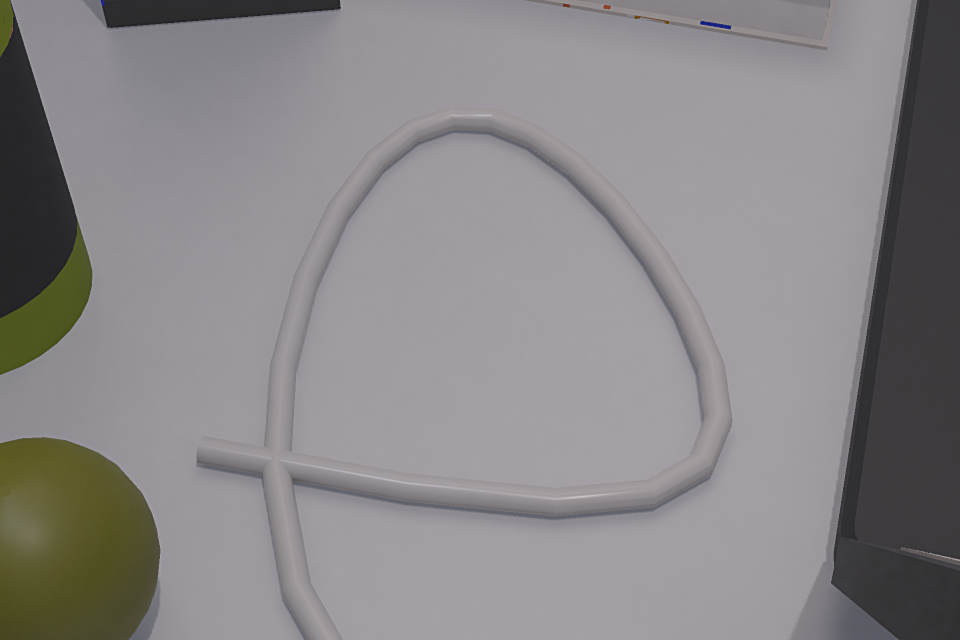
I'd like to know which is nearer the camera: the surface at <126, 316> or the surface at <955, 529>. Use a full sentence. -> Between the surface at <126, 316> and the surface at <955, 529>, the one closer to the camera is the surface at <955, 529>.
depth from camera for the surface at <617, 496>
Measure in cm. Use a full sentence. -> The surface at <617, 496> appears at a camera distance of 28 cm.
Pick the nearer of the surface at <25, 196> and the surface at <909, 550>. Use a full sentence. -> Comparing the surface at <25, 196> and the surface at <909, 550>, the smaller distance from the camera belongs to the surface at <909, 550>.
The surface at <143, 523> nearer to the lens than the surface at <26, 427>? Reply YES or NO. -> YES
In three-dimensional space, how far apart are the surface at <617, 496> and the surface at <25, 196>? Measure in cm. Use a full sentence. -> The vector from the surface at <617, 496> to the surface at <25, 196> has a length of 12 cm.
